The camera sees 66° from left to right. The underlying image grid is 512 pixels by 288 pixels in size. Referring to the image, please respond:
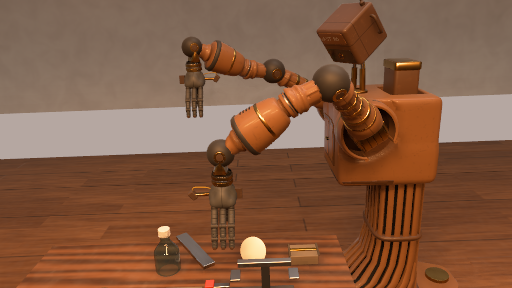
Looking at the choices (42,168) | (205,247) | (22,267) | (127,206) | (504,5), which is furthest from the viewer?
(504,5)

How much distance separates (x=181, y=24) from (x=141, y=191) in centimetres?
363.9

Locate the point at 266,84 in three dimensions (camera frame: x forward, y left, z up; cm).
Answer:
(648.0, -17.4, 98.5)

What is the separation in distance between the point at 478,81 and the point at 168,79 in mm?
5125

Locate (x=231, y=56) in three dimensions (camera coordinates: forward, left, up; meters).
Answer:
(1.456, 0.091, 0.325)

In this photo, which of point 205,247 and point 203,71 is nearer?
point 205,247

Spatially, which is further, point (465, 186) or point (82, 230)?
point (465, 186)

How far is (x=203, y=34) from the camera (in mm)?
6230

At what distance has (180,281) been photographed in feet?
3.436

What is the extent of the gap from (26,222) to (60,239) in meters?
0.458

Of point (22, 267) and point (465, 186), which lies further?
point (465, 186)

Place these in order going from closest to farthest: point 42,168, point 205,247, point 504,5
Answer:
point 205,247, point 42,168, point 504,5

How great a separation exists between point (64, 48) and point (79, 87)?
647 mm

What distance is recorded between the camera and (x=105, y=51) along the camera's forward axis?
6.304 metres

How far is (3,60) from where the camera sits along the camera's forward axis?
20.803 feet

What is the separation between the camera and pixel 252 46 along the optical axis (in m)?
6.291

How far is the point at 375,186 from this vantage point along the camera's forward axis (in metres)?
1.575

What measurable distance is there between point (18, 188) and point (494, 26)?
6.890 meters

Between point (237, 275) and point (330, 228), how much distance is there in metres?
1.848

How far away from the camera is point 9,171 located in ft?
12.982

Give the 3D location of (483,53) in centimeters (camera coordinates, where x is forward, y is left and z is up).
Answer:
(634.1, -368.5, 146.6)

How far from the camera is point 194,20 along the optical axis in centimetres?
616.5

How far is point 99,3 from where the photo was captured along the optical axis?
6.081m
